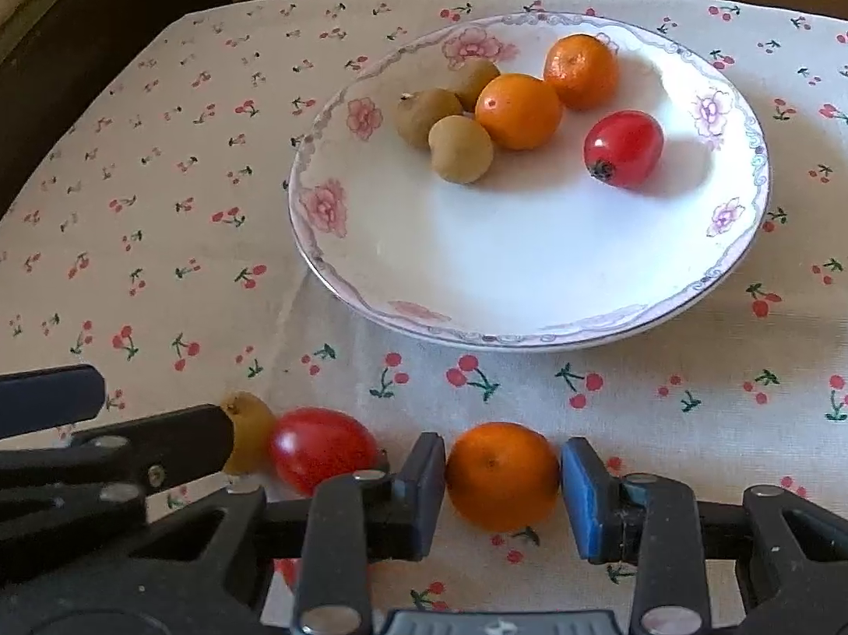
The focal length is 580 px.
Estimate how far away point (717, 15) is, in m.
0.290
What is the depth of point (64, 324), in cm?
23.0
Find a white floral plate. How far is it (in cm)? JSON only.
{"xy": [535, 257], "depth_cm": 21.7}
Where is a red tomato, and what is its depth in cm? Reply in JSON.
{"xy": [626, 141], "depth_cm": 21.3}
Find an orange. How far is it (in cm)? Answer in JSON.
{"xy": [501, 468], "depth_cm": 13.4}
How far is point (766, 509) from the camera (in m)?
0.082
